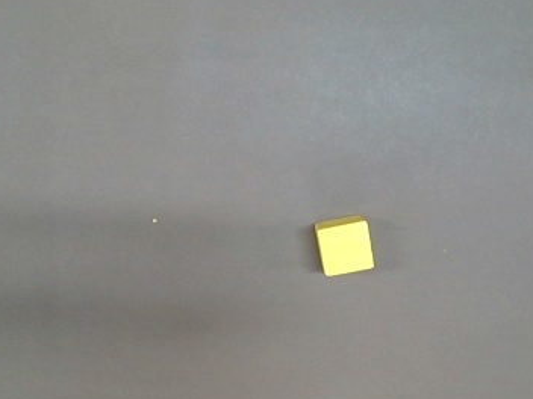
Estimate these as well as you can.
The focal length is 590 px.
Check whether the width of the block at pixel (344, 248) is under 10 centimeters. yes
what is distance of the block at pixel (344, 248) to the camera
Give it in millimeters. 578
